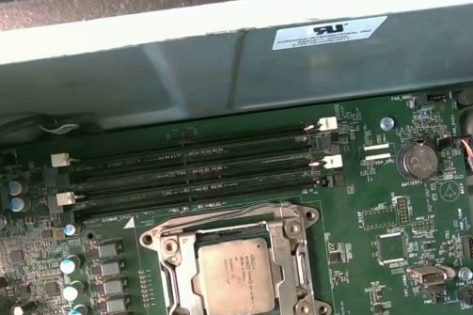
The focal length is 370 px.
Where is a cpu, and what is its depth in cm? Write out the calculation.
Pixel: (233, 277)
Endpoints: (194, 285), (271, 272)
Apparent size = √((271 − 194)² + (285 − 272)²) = 78 px
True size ≈ 4.3 cm
Depth = focal length × true size ÷ apparent size = 370 × 4.3 ÷ 78 = 20.4 cm
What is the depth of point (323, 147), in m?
0.198
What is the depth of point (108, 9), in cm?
6.3
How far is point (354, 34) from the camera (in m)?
0.110
